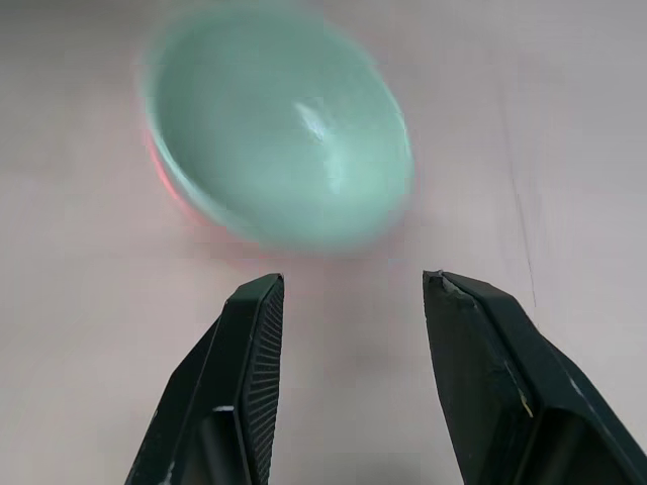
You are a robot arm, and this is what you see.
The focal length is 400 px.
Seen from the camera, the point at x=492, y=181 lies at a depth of 34 centimeters.
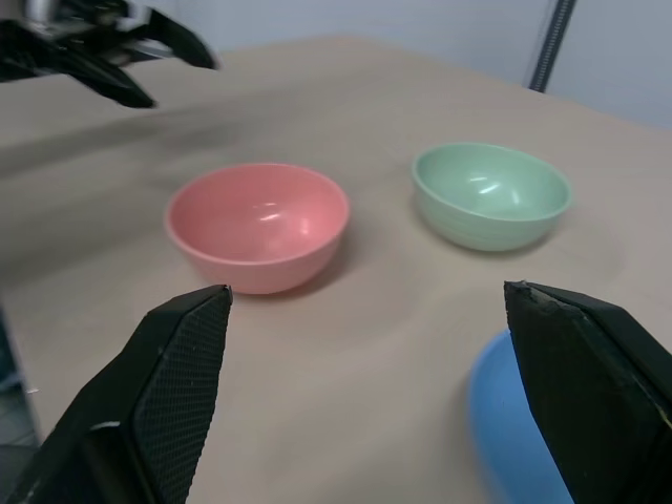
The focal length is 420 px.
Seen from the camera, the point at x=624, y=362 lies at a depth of 6 centimeters.
